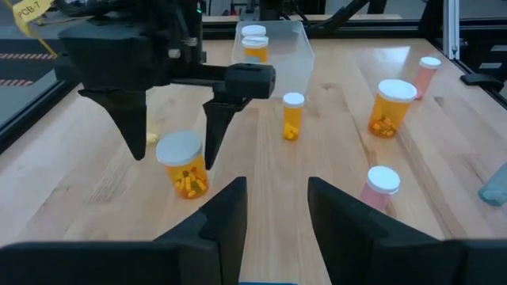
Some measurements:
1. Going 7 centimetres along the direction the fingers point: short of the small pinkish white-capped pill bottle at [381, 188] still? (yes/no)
Yes
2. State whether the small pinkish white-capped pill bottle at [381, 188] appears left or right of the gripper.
Easy: right.
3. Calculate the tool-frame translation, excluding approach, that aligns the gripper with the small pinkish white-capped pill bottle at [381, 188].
It's 9.5 centimetres right and 5.2 centimetres down in the gripper's frame.
